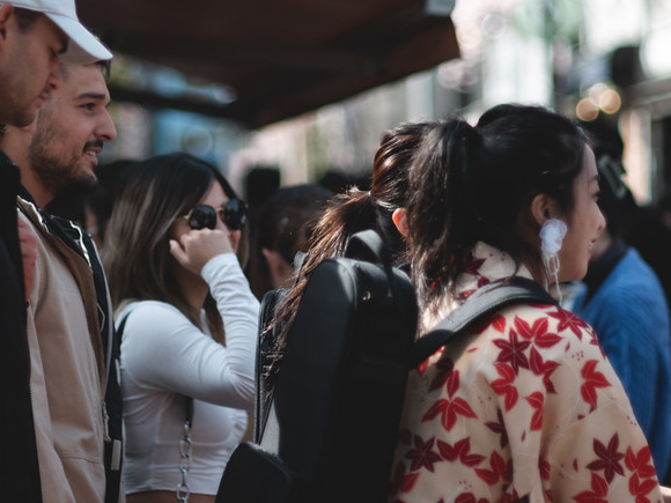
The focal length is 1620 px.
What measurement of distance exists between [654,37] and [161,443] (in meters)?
18.5

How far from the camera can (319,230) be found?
3590 millimetres

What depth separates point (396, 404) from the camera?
289cm

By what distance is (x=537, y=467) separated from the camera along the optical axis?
9.42 feet

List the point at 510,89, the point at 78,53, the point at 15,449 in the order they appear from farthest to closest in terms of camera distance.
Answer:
the point at 510,89 > the point at 78,53 > the point at 15,449

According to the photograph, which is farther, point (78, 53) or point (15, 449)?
point (78, 53)

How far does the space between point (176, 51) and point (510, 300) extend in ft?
22.4

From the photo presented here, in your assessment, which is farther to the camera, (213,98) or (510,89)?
(510,89)

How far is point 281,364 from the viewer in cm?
309

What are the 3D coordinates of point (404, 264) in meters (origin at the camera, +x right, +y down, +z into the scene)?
(0.14, 0.02, 3.24)

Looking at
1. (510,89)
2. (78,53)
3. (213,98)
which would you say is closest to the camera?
(78,53)

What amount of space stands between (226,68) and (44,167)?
725 cm

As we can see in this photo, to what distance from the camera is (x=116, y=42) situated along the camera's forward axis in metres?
9.48

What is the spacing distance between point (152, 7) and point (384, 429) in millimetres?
6635

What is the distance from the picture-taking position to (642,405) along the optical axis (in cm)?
549

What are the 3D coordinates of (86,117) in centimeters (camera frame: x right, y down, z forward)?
(-57, -31, 370)

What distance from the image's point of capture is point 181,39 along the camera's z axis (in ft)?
31.0

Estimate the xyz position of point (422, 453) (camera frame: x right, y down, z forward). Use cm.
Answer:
(16, 36, 293)

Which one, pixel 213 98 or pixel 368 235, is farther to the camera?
pixel 213 98

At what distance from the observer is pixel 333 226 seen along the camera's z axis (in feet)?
11.6

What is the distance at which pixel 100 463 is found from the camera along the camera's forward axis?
10.9 ft

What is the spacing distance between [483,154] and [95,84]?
3.50 ft

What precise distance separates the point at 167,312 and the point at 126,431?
1.05 feet
